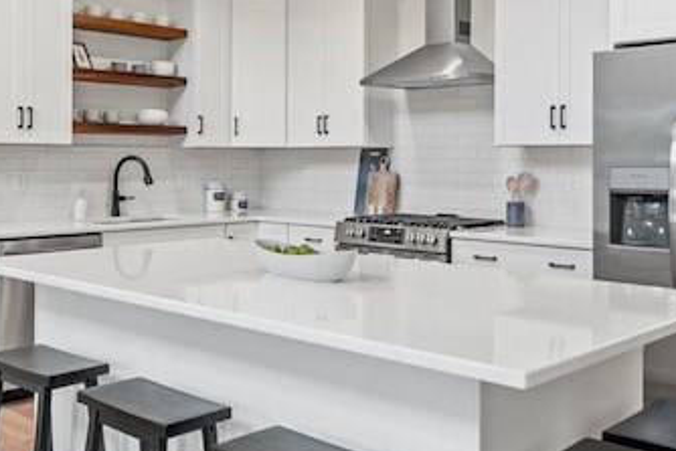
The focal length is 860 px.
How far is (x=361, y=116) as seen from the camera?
540 centimetres

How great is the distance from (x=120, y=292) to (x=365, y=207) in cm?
337

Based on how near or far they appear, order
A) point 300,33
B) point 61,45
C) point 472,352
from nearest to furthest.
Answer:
1. point 472,352
2. point 61,45
3. point 300,33

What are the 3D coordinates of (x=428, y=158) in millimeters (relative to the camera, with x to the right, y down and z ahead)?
(559, -423, 5416)

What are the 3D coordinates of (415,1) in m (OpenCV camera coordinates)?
(0.49, -1.43, 5.42)

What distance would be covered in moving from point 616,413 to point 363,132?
10.5 feet

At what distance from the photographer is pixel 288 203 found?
6.22 metres

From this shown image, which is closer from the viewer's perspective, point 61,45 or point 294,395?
point 294,395

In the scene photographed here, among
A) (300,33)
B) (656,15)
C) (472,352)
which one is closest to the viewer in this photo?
(472,352)

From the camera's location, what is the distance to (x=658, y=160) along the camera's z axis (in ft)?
11.6

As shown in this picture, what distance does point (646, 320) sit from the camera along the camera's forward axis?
210 cm

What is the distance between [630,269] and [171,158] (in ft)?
10.6

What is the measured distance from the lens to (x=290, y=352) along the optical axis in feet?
7.70

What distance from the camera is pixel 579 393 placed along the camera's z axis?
90.7 inches

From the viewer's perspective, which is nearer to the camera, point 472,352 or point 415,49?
point 472,352

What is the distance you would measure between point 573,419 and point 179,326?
46.3 inches

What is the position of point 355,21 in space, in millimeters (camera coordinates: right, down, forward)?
(106, -1289, 5358)

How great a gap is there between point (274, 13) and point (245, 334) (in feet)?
12.1

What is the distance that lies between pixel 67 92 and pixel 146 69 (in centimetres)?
69

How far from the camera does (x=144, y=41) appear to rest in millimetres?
5579

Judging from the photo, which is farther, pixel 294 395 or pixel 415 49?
pixel 415 49

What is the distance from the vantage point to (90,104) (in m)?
5.26

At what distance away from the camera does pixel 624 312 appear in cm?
221
